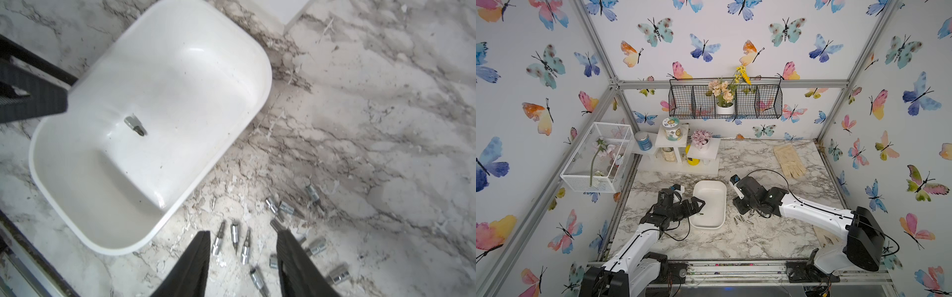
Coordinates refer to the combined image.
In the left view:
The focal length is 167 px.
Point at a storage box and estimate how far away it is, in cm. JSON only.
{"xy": [256, 77], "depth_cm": 20.3}
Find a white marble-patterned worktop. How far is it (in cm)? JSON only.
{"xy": [385, 129], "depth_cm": 21.6}
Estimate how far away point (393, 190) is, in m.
0.207
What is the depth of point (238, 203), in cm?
21.3
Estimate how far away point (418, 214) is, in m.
0.202
